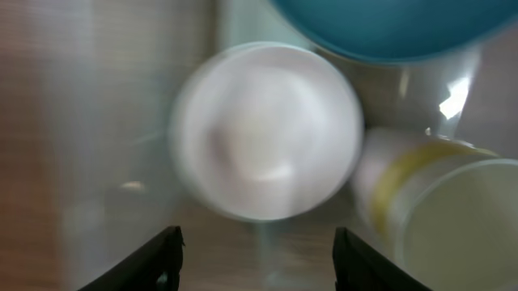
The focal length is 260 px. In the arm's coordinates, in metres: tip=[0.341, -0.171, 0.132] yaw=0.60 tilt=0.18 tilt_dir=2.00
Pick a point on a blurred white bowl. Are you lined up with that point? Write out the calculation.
Blurred white bowl: pixel (267, 130)
Spot straight below the gripper: (254, 148)
Gap right in the image ≈ 0.010 m
Gap up in the image ≈ 0.013 m
Image right, in the arm's axes = (cos(yaw), sin(yaw)) = (cos(0.60), sin(0.60)) = (0.825, 0.565)
Image up, in the arm's axes = (-sin(yaw), cos(yaw)) = (-0.565, 0.825)
Move = gap right × image right + gap up × image up = 0.010 × (0.825, 0.565) + 0.013 × (-0.565, 0.825) = (0.001, 0.016) m
Target = tip + move = (0.341, -0.171) + (0.001, 0.016) = (0.342, -0.155) m
Distance to move = √(0.001² + 0.016²) = 0.016 m
Lined up (within 0.02 m)? 0.016 < 0.02, so yes
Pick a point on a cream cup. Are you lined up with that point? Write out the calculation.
Cream cup: pixel (453, 211)
Spot straight below the gripper: (254, 148)
Gap right in the image ≈ 0.090 m
Gap up in the image ≈ -0.002 m
Image right, in the arm's axes = (cos(yaw), sin(yaw)) = (cos(0.60), sin(0.60)) = (0.825, 0.565)
Image up, in the arm's axes = (-sin(yaw), cos(yaw)) = (-0.565, 0.825)
Move = gap right × image right + gap up × image up = 0.090 × (0.825, 0.565) + (-0.002) × (-0.565, 0.825) = (0.075, 0.049) m
Target = tip + move = (0.341, -0.171) + (0.075, 0.049) = (0.416, -0.122) m
Distance to move = √(0.075² + 0.049²) = 0.090 m
Lined up (within 0.02 m)? 0.090 ≥ 0.02, so no
